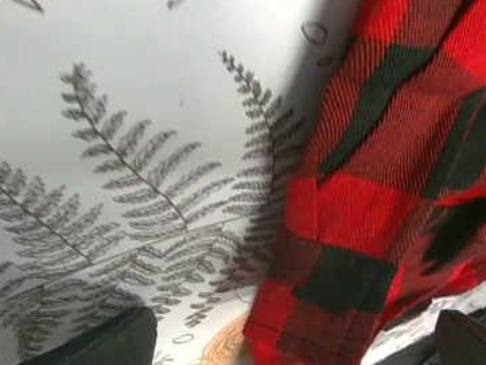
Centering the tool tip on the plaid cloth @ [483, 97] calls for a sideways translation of 54 mm to the right.
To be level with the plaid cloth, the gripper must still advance 48 mm.
